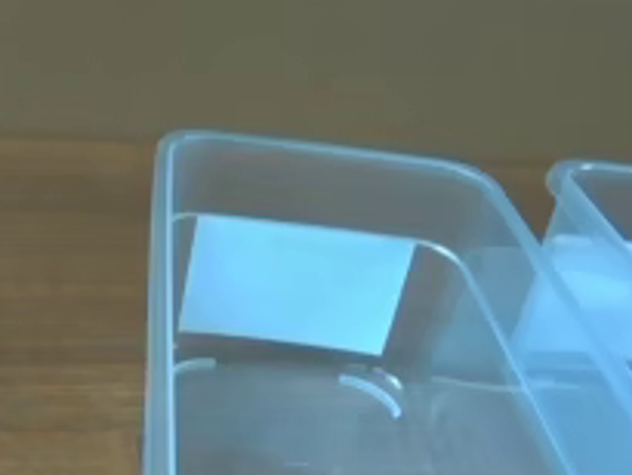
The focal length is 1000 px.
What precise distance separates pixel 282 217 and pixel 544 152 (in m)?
0.35

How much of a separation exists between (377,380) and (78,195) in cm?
20.4

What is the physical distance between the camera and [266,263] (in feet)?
1.36

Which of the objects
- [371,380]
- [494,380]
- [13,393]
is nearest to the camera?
[13,393]

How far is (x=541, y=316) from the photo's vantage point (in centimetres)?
37.4

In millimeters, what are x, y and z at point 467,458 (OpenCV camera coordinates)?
(57, 87, 408)

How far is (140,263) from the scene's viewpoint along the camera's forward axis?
494 millimetres

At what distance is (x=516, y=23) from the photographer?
2.152 feet

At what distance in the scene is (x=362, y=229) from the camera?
0.42m

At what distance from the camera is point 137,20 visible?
0.59 m

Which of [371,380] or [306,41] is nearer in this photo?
[371,380]

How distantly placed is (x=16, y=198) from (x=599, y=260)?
0.950 feet

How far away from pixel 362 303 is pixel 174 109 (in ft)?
0.78

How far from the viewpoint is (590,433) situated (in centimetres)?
34.8

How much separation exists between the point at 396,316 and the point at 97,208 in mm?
182

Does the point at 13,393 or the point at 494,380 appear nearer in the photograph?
the point at 13,393

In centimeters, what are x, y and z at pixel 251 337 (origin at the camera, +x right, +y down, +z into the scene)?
(-2.9, 4.3, 43.3)

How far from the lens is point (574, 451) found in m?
0.36

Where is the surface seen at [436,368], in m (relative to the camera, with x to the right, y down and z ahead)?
(0.049, 0.056, 0.444)

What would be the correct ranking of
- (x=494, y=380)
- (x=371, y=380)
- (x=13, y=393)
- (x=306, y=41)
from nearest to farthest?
1. (x=13, y=393)
2. (x=494, y=380)
3. (x=371, y=380)
4. (x=306, y=41)

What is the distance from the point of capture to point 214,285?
0.41 meters

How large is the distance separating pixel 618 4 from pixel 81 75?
0.33 m

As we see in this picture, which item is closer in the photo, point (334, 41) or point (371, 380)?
point (371, 380)
